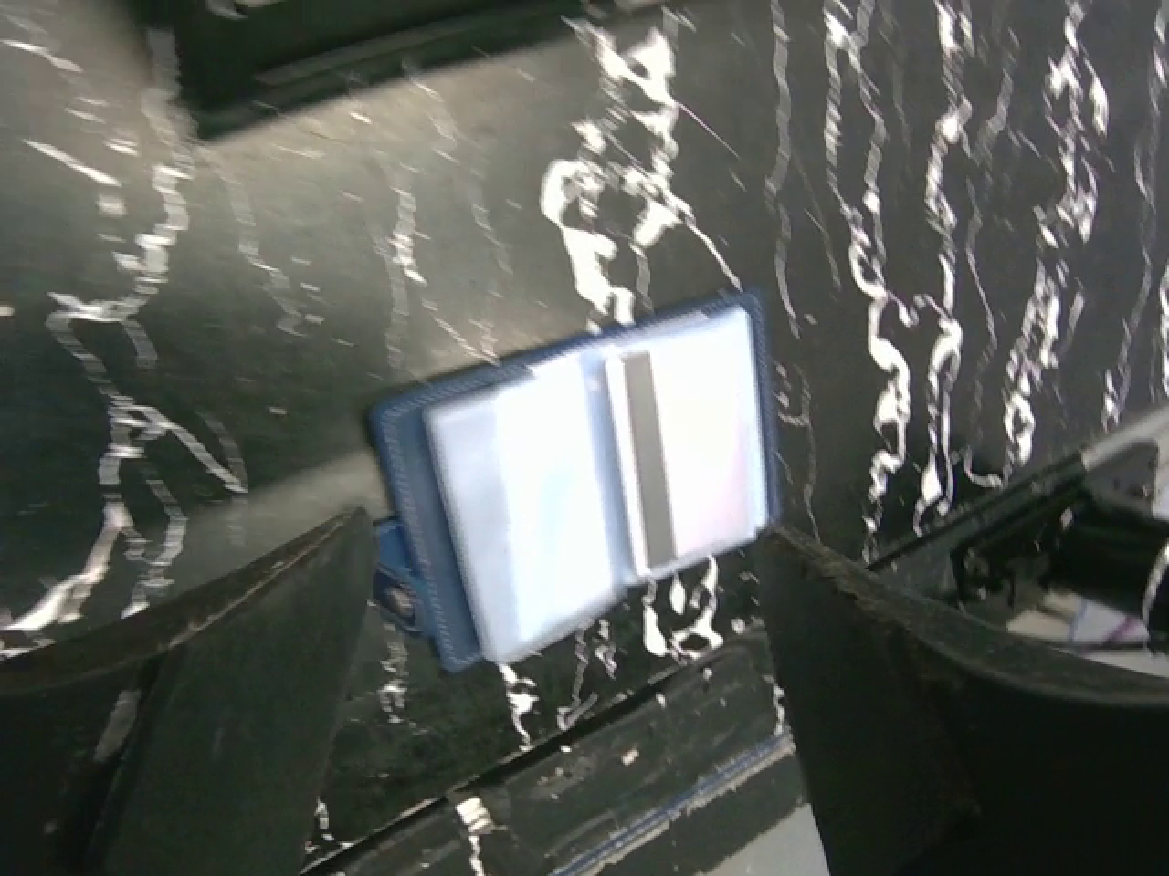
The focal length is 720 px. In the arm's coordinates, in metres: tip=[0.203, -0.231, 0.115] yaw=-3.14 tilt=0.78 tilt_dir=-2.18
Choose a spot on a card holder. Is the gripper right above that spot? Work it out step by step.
Card holder: pixel (567, 475)
Going straight down, the gripper lands at: (424, 436)
Error right in the image ≈ 0.051 m
Error up in the image ≈ -0.019 m
Image right, in the arm's axes = (cos(yaw), sin(yaw)) = (cos(-3.14), sin(-3.14)) = (-1.000, -0.002)
Image up, in the arm's axes = (-sin(yaw), cos(yaw)) = (0.002, -1.000)
Move = error right × image right + error up × image up = 0.051 × (-1.000, -0.002) + (-0.019) × (0.002, -1.000) = (-0.051, 0.019) m
Goal = tip + move = (0.203, -0.231) + (-0.051, 0.019) = (0.152, -0.212) m
Length of the move = √((-0.051)² + 0.019²) = 0.054 m
Lined up (within 0.02 m)? 0.054 ≥ 0.02, so no
